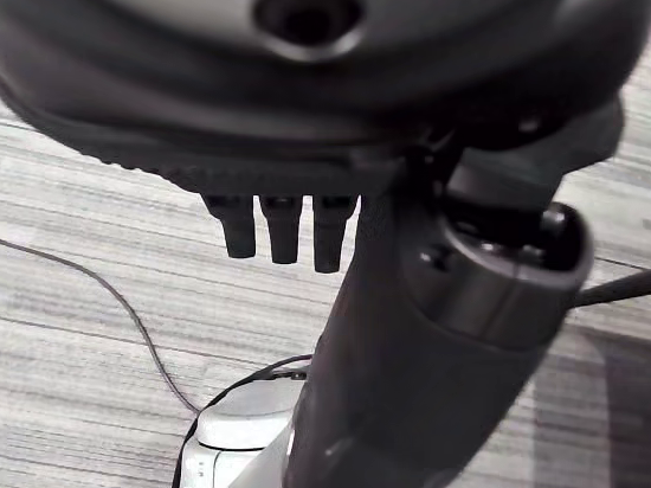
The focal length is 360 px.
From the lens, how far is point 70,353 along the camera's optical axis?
551 millimetres

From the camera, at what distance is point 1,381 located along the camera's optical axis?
1.698 feet

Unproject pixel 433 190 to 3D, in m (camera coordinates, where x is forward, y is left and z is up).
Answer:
(0.065, -0.019, 0.009)

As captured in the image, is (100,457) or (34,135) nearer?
(100,457)

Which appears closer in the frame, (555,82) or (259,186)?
(555,82)

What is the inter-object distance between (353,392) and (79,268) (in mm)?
673

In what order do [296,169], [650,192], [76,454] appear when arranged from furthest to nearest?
[650,192]
[76,454]
[296,169]

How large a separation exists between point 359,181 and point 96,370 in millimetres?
641

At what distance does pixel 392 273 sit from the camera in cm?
7.2

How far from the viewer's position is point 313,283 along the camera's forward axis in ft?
2.160

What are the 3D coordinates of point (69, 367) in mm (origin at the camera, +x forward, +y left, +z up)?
(541, 406, -196)

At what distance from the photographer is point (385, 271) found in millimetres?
74

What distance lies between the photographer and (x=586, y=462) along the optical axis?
63.1 cm

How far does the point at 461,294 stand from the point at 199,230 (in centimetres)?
64.9

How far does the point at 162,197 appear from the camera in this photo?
0.668 meters

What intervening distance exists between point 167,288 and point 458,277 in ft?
2.074

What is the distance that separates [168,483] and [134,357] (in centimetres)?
20.2

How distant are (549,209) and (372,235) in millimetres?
32

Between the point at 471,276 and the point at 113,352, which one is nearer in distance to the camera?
the point at 471,276

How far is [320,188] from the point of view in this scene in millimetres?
75

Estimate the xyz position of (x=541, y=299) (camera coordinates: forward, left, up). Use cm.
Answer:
(6.3, -3.7, -1.0)

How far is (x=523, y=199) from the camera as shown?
6.3 cm

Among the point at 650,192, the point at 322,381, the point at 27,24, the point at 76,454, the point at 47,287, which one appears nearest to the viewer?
the point at 27,24
